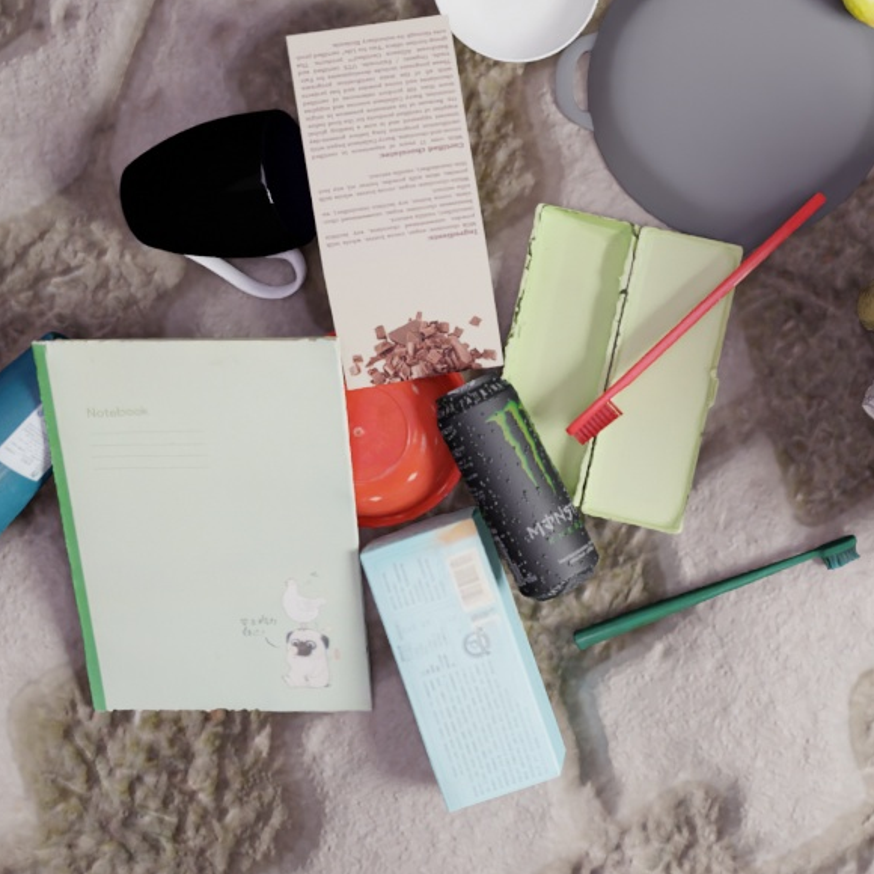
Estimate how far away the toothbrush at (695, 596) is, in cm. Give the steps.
Edges: (574, 645), (856, 546)
Actual size parallel to the image plane ≈ 19.0 cm
Apparent size = √((856 − 574)² + (645 − 546)²) = 299 px
Focal length ≈ 1380 px
Distance = focal length × actual size / apparent size = 1380 × 19.0 / 299 = 87.7 cm
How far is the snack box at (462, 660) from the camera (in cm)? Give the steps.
Edges: (419, 523), (514, 793)
Actual size parallel to the image plane ≈ 17.8 cm
Apparent size = √((514 − 419)² + (793 − 523)²) = 286 px
Distance = focal length × actual size / apparent size = 1380 × 17.8 / 286 = 85.9 cm
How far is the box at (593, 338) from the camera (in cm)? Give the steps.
Edges: (649, 227), (587, 516)
Actual size parallel to the image plane ≈ 18.5 cm
Apparent size = √((649 − 587)² + (516 − 227)²) = 296 px
Distance = focal length × actual size / apparent size = 1380 × 18.5 / 296 = 86.2 cm
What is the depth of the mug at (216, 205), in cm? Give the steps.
Edges: (120, 203), (312, 203)
Actual size parallel to the image plane ≈ 11.8 cm
Apparent size = 312 − 120 = 192 px
Distance = focal length × actual size / apparent size = 1380 × 11.8 / 192 = 84.8 cm
